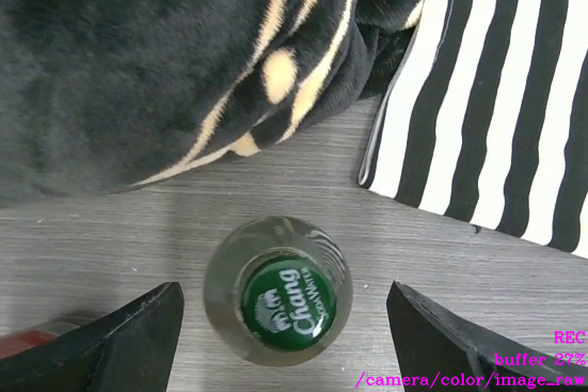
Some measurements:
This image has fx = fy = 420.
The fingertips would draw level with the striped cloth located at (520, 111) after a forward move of 6.9 inches.
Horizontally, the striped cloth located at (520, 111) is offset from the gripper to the right.
